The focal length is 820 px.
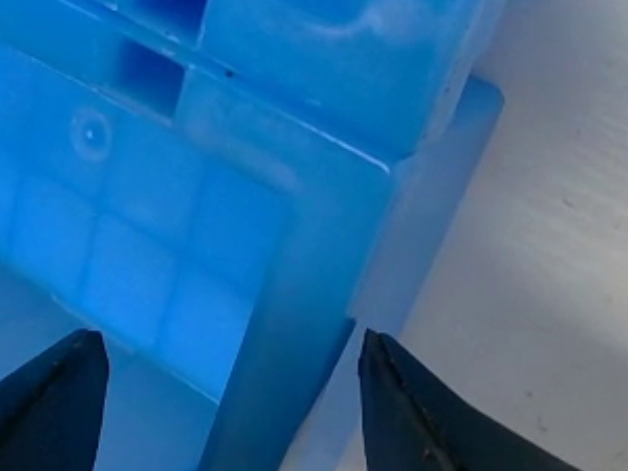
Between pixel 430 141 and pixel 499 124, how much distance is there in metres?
0.11

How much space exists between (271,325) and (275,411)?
0.01 meters

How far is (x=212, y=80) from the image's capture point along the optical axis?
0.10 metres

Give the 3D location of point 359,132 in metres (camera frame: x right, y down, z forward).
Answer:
(0.005, -0.012, 0.096)

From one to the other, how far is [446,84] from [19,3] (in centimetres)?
6.2

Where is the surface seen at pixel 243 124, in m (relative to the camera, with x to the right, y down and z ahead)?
(-0.009, -0.014, 0.101)

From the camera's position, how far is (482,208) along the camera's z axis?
20.5 cm

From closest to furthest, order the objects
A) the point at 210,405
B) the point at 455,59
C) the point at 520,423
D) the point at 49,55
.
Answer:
the point at 455,59 → the point at 49,55 → the point at 520,423 → the point at 210,405

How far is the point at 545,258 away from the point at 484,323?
0.02 m

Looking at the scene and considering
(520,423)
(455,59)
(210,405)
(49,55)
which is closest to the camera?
(455,59)

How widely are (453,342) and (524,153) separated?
0.176 feet

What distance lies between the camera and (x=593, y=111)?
18.7 cm

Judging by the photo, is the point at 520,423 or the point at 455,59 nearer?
the point at 455,59

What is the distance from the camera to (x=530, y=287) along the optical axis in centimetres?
20.5

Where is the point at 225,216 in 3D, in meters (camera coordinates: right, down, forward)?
(-0.026, -0.005, 0.239)

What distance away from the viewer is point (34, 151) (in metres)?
0.27

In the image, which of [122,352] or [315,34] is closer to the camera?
[315,34]

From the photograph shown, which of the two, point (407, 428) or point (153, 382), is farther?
point (153, 382)

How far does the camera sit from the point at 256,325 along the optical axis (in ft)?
0.36

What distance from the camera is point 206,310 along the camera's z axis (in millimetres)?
251

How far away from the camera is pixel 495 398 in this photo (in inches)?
8.56

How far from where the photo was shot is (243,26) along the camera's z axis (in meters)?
0.10

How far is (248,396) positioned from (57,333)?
172 mm
